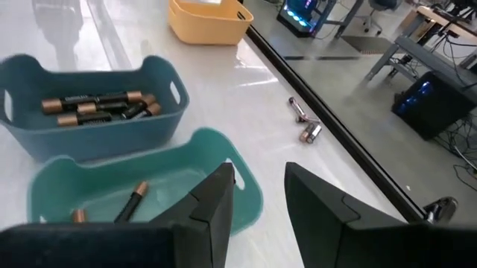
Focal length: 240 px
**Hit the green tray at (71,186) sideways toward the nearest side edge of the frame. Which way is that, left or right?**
left

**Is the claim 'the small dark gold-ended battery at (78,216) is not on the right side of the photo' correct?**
yes

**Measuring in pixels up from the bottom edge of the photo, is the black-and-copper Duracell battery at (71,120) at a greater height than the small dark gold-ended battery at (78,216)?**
yes

